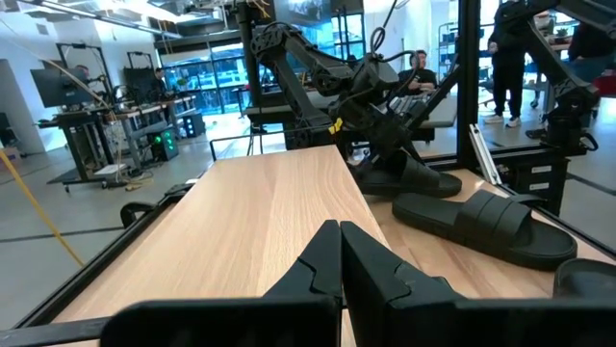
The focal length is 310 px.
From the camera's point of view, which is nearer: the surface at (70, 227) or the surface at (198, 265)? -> The surface at (198, 265) is closer.
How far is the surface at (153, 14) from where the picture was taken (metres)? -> Roughly 4.87 m from the viewpoint.
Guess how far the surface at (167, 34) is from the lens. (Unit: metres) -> 4.91 m.
